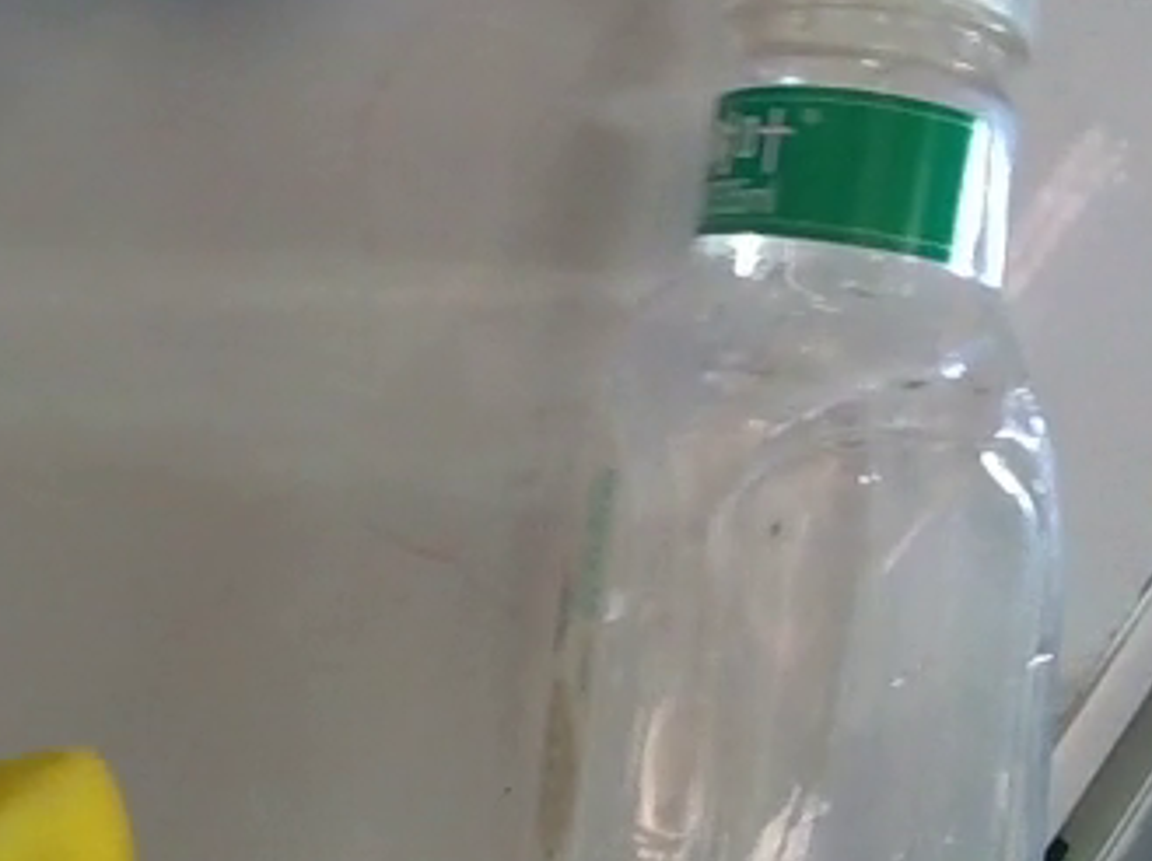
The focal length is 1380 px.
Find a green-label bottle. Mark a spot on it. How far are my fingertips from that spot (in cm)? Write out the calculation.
Where the fingertips would meet: at (718, 821), depth ≈ 9.4 cm
Green-label bottle: at (800, 628), depth ≈ 15.1 cm
Ahead = object depth - fingertip depth = 15.1 - 9.4 = 5.7 cm
Right of the fingertips ≈ 1.0 cm
Down from the fingertips ≈ 0.0 cm
Straight-line distance = √(ahead² + right² + down²) = √(5.7² + 1.0² + 0.0²) = 5.8 cm
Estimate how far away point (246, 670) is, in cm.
18.9
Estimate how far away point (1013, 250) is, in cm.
21.7
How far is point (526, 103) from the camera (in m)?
0.199
